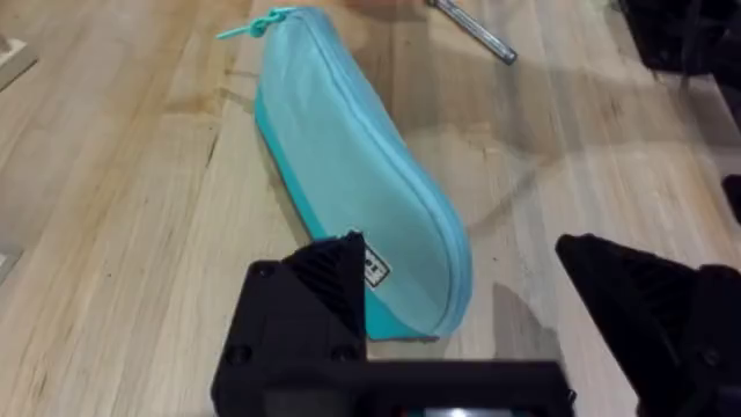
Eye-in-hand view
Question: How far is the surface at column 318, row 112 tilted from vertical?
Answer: approx. 30°

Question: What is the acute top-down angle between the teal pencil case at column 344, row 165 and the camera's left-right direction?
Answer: approx. 62°

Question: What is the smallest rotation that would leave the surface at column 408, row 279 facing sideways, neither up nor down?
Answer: approx. 32°

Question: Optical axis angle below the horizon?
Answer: approx. 60°

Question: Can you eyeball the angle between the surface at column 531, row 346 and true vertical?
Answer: approx. 90°

